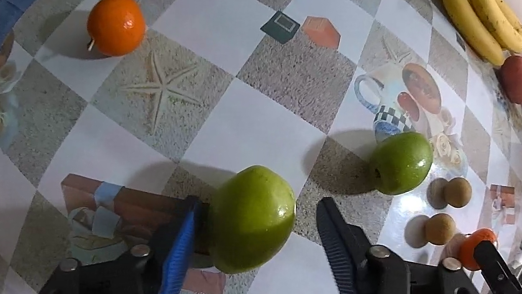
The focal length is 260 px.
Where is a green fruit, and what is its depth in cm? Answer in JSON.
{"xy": [251, 211], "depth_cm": 10.0}
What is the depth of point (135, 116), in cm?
13.2
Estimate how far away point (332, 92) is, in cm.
16.4
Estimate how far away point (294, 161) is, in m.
0.147
